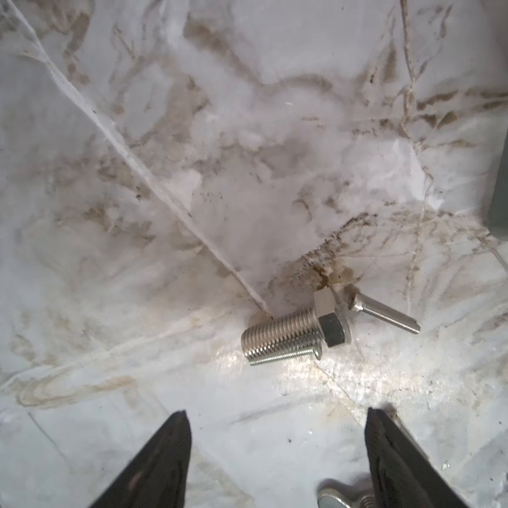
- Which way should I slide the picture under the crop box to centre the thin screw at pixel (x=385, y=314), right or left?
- Left.
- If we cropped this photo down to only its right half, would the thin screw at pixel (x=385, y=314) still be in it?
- Yes.
